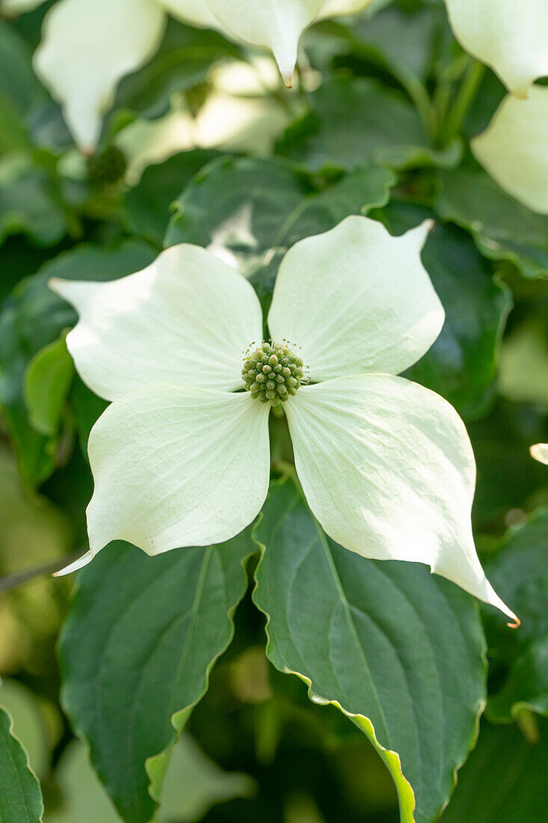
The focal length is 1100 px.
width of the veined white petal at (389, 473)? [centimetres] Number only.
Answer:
2.6
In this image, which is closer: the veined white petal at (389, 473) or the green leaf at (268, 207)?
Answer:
veined white petal
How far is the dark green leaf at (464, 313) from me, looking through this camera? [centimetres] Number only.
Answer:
20.4
